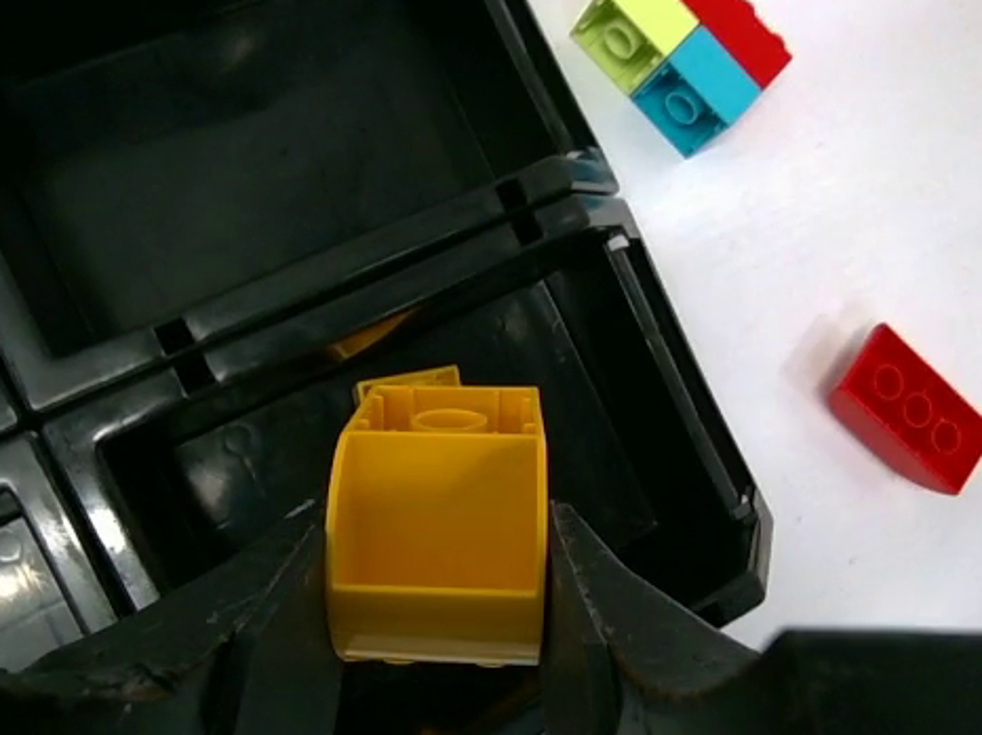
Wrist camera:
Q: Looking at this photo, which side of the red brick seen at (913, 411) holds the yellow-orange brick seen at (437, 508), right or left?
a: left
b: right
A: a
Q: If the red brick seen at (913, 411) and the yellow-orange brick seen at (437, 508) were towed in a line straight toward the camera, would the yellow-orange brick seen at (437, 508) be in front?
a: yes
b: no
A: a
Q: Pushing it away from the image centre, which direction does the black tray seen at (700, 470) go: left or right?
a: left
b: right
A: b
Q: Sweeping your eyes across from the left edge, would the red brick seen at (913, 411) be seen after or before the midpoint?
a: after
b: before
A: a
